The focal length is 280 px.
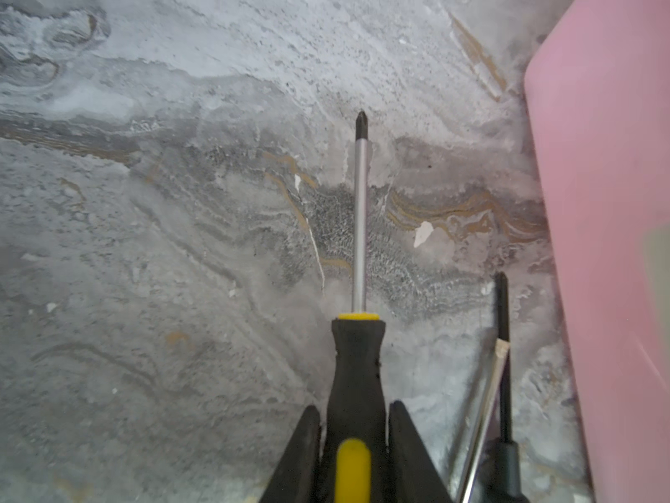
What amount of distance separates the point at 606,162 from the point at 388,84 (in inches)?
3.82

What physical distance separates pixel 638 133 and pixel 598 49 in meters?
0.04

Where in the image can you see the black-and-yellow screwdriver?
[360, 218]

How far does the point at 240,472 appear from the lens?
0.370ft

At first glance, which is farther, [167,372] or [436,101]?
[436,101]

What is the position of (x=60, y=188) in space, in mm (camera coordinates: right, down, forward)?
(-118, -25, 131)

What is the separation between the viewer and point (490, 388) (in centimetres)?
11.8

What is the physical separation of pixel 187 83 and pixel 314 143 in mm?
65

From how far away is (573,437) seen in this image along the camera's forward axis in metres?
0.12

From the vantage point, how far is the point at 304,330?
0.400ft

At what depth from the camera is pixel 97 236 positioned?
0.13 meters

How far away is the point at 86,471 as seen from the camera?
0.11 m

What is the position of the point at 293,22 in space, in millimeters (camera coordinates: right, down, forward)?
(-20, -107, 146)

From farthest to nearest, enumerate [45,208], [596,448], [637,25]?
[45,208], [596,448], [637,25]

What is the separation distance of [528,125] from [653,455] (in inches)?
5.29

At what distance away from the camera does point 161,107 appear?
0.14 meters

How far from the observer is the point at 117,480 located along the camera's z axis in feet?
0.37
